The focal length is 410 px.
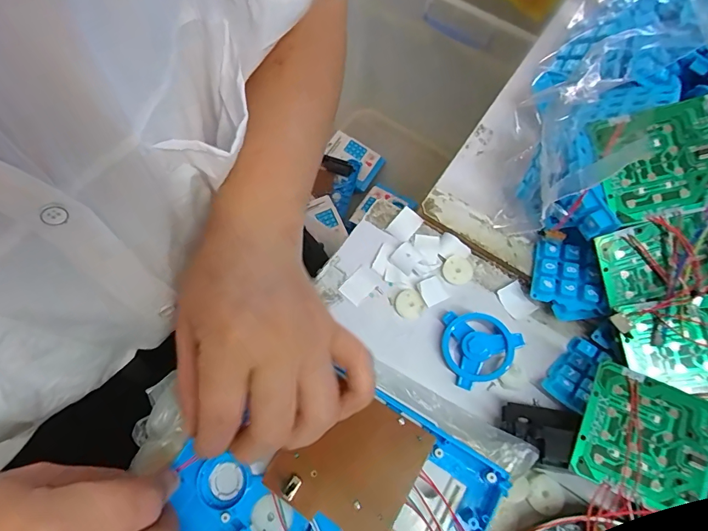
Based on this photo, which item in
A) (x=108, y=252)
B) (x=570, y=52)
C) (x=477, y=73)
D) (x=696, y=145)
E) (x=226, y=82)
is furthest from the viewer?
(x=477, y=73)

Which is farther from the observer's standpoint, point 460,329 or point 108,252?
point 460,329

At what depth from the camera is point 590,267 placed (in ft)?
1.021

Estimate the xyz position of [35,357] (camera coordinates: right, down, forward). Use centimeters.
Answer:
(-17.0, 4.9, 20.6)

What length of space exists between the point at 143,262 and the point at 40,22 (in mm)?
114

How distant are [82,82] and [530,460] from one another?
0.314 m

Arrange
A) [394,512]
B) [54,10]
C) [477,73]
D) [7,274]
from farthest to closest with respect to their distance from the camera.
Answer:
[477,73] > [394,512] > [7,274] > [54,10]

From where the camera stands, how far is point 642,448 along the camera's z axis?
0.834 feet

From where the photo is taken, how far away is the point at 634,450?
25.4 cm

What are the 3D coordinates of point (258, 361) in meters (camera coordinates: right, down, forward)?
(-0.045, 0.045, 0.186)

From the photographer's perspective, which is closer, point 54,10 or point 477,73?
point 54,10

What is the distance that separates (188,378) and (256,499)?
0.086 meters

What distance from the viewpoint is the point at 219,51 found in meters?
0.241

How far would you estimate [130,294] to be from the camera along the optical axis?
0.219 meters

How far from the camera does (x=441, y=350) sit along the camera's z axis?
0.313 meters

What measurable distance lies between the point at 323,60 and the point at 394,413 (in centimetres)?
24.8

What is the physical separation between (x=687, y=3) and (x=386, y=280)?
30.7 centimetres

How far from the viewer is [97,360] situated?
0.824ft

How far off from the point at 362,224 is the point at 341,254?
3.4 centimetres

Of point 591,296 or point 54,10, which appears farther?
point 591,296

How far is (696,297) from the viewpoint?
0.279m

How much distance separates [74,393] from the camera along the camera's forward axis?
0.257 m

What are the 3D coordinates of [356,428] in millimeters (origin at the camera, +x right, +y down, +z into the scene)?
(1, 96, 242)
